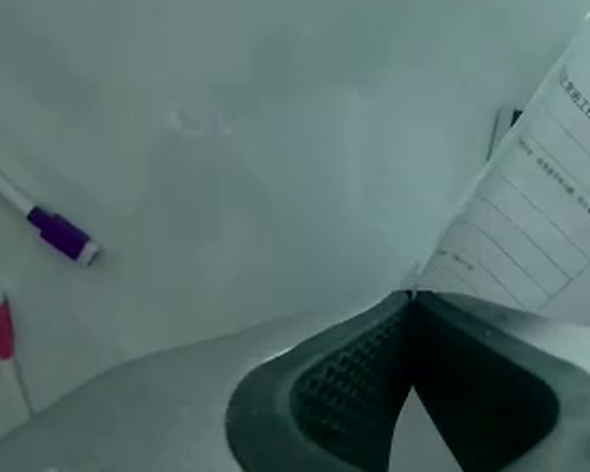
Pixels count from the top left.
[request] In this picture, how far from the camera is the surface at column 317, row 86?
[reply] 20.3 cm
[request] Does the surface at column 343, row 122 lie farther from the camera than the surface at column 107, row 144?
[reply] Yes
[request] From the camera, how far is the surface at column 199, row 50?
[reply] 17.8 cm
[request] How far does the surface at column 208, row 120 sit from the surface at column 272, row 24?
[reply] 7.4 cm
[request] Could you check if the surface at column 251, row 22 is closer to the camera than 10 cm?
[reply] No
